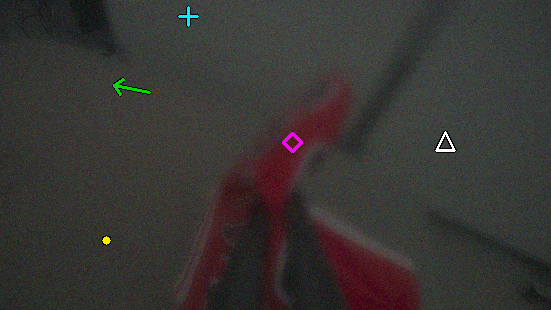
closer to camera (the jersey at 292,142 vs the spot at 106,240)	jersey at 292,142
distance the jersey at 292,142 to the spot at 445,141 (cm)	72.1
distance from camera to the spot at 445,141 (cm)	61.4
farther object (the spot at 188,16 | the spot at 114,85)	spot at 188,16
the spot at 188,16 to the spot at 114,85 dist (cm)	37.8
